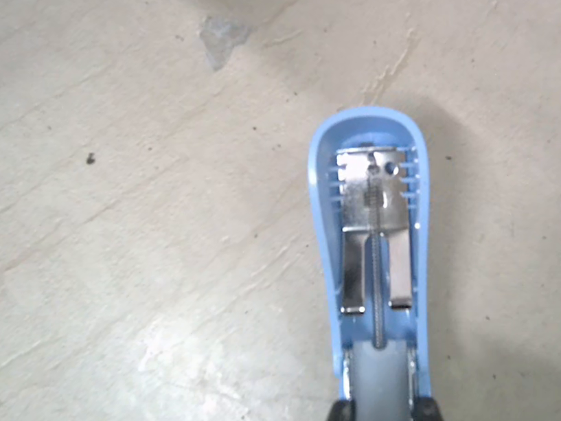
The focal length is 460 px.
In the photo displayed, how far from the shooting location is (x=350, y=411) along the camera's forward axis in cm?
9.1

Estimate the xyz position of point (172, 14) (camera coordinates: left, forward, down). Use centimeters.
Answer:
(3.4, 16.0, -6.1)

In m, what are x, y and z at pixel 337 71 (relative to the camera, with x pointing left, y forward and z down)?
(-0.018, 0.142, -0.041)

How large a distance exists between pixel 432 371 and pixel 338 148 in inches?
2.42

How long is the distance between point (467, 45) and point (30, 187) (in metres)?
0.141

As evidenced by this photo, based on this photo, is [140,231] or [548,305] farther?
[140,231]

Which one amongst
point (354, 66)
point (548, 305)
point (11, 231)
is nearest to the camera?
point (548, 305)

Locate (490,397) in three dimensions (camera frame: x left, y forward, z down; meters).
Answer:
(-0.055, 0.117, 0.046)

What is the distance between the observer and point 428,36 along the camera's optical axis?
136 millimetres

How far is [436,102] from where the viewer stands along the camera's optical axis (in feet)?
0.434

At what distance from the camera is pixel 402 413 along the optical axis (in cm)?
10.0

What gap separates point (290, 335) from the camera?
135mm

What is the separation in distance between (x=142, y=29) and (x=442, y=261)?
0.119 metres

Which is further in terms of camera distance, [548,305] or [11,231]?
[11,231]

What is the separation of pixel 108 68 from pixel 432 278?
0.121 m

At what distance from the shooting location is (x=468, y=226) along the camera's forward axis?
125mm

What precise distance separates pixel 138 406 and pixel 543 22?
158mm

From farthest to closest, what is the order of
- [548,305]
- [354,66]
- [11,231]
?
[11,231], [354,66], [548,305]

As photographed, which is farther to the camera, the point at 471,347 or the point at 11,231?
the point at 11,231

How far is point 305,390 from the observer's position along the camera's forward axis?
13.2 cm

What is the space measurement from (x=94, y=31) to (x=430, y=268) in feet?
0.430

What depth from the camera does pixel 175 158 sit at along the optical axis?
15.2cm

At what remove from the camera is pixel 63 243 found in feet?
0.518
